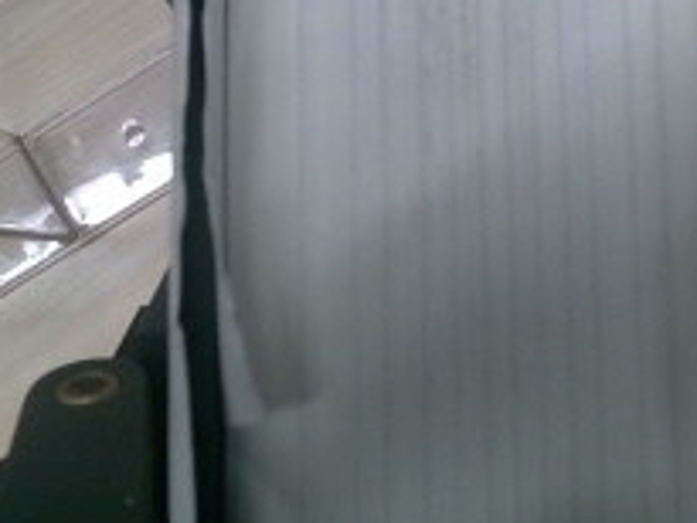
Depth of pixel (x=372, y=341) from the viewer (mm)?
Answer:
Close to 68 mm.
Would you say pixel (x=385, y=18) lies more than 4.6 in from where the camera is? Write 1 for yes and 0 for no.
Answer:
0
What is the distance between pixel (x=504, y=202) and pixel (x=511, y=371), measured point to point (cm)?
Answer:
1.5 cm or so.
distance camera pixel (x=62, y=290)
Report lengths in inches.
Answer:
I'd estimate 11.0 in.
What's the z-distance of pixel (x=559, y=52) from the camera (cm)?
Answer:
Approximately 6.6 cm.
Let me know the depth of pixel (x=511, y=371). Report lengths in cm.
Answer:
Its depth is about 6.7 cm.
